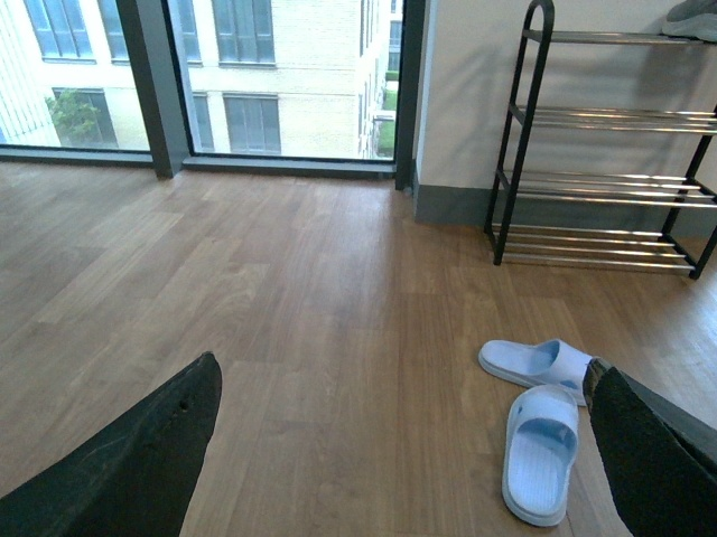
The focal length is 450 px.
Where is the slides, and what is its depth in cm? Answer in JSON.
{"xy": [541, 453], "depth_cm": 62.6}
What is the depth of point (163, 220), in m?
1.273
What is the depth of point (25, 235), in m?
1.185
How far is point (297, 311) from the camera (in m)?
0.931
